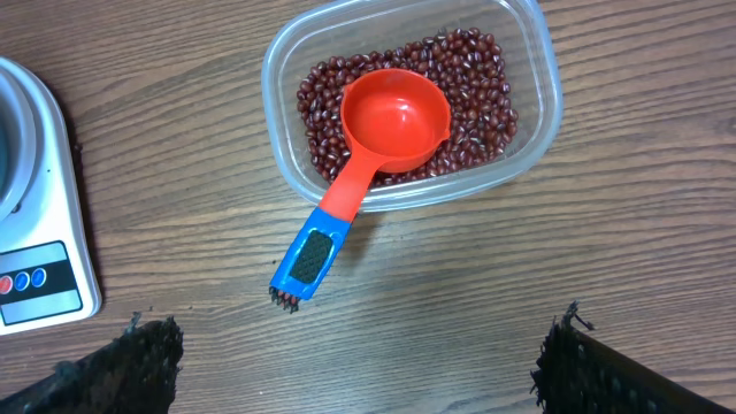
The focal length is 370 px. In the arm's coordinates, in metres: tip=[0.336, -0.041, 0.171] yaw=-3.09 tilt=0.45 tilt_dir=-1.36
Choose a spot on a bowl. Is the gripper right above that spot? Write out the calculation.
Bowl: pixel (349, 28)
Where the gripper would land: (384, 257)
Error right in the picture ≈ -0.021 m
Error up in the picture ≈ 0.142 m
Picture right, in the arm's axes = (cos(yaw), sin(yaw)) = (cos(-3.09), sin(-3.09)) = (-0.999, -0.052)
Picture up, in the arm's axes = (-sin(yaw), cos(yaw)) = (0.052, -0.999)
Move = error right × picture right + error up × picture up = -0.021 × (-0.999, -0.052) + 0.142 × (0.052, -0.999) = (0.028, -0.141) m
New position = tip + move = (0.336, -0.041) + (0.028, -0.141) = (0.364, -0.182) m
Distance to move = √(0.028² + (-0.141)²) = 0.144 m
Lined up (within 0.02 m)? 0.144 ≥ 0.02, so no
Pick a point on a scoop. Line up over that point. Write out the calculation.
Scoop: pixel (395, 108)
Where the gripper would land: (384, 257)
Error right in the picture ≈ 0.006 m
Error up in the picture ≈ 0.101 m
Picture right, in the arm's axes = (cos(yaw), sin(yaw)) = (cos(-3.09), sin(-3.09)) = (-0.999, -0.052)
Picture up, in the arm's axes = (-sin(yaw), cos(yaw)) = (0.052, -0.999)
Move = error right × picture right + error up × picture up = 0.006 × (-0.999, -0.052) + 0.101 × (0.052, -0.999) = (-0.001, -0.101) m
New position = tip + move = (0.336, -0.041) + (-0.001, -0.101) = (0.335, -0.142) m
Distance to move = √((-0.001)² + (-0.101)²) = 0.101 m
Lined up to begin with (within 0.02 m)? 0.101 ≥ 0.02, so no
